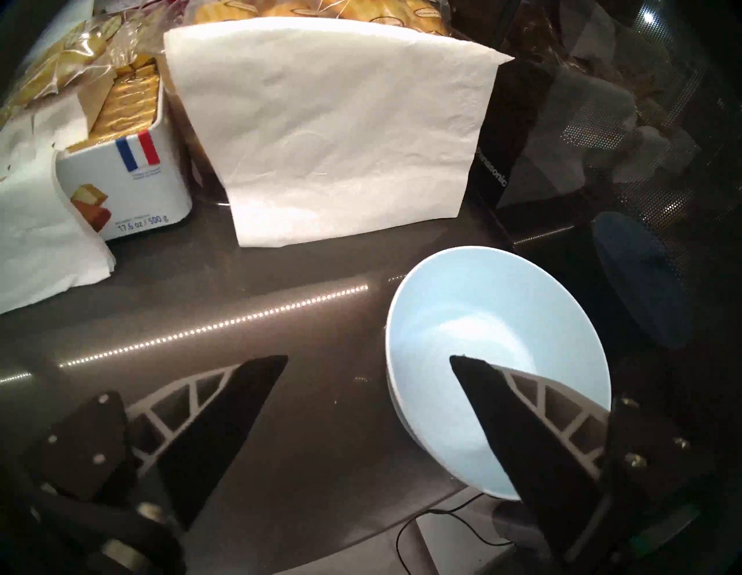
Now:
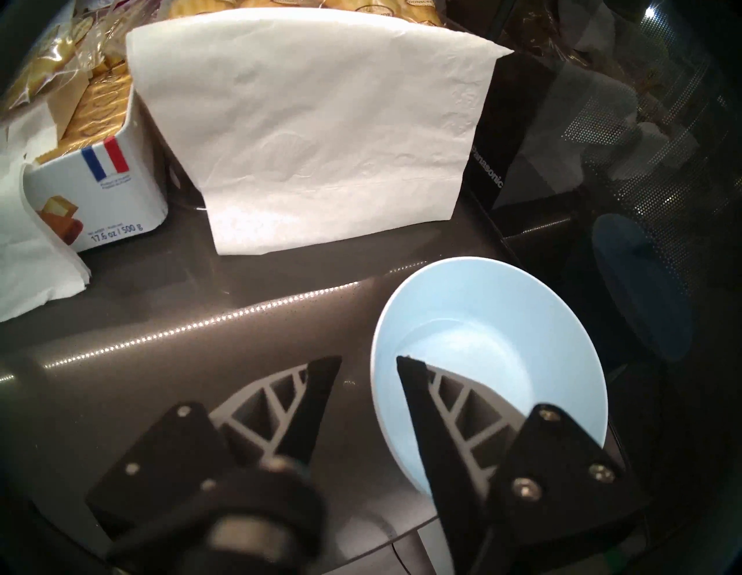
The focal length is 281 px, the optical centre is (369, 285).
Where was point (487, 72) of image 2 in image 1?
[490, 77]
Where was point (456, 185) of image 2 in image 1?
[462, 184]
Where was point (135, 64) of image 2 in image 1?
[174, 62]
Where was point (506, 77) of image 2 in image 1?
[508, 82]
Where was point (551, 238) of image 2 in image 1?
[554, 235]
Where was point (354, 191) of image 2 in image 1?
[366, 188]
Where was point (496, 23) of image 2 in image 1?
[498, 33]
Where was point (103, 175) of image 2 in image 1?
[135, 166]
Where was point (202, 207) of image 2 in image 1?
[224, 202]
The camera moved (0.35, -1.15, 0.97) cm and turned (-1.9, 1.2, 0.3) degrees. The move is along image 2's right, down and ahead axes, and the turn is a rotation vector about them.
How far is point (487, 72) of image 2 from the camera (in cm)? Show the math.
Same point in image 1: (490, 77)
Lens distortion: too large to triangulate
Depth ≈ 13.0 cm
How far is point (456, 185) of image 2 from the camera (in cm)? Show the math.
Same point in image 1: (462, 184)
Lens distortion: small
Corrected for the turn = (462, 184) rotated by (1.9, -1.2, -0.3) degrees = (456, 174)
Parallax in y = 174 - 185 = -11 px
Pixels from centre = 174 - 285 = -111 px
Depth = (focal length × move down - pixels from centre × move ahead) / parallax = (281 × (-1.15) - (-111) × 0.97) / (-11) = (-323.15 - (-107.67)) / (-11) = -215.48 / (-11) = 19.6 cm
